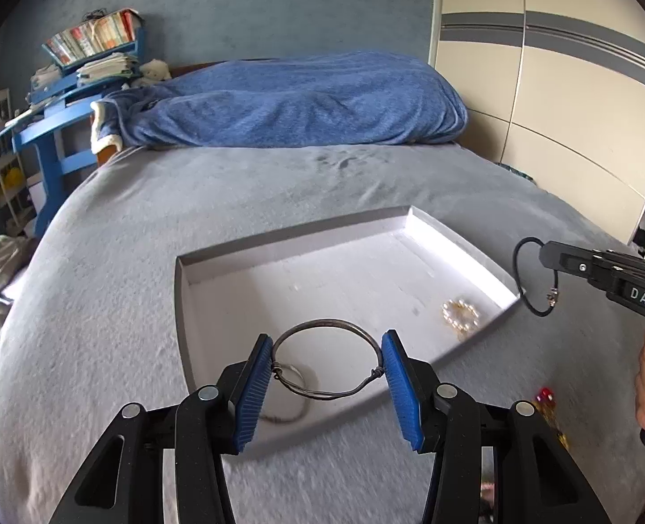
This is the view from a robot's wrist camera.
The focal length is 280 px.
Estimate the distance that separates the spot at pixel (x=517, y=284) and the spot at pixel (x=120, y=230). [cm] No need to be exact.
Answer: About 53 cm
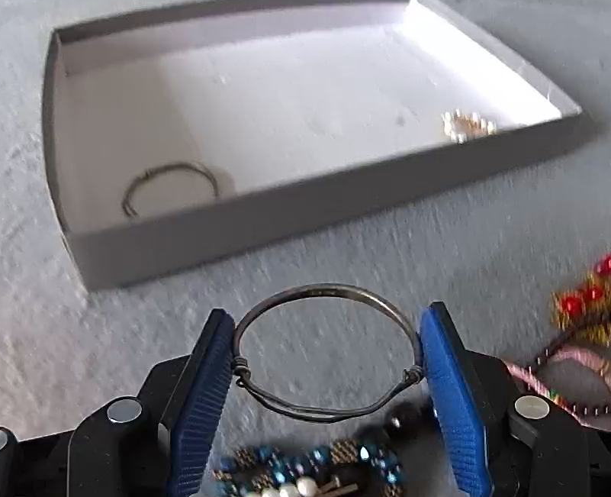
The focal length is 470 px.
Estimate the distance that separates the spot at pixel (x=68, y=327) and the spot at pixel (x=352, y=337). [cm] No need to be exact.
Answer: About 11 cm
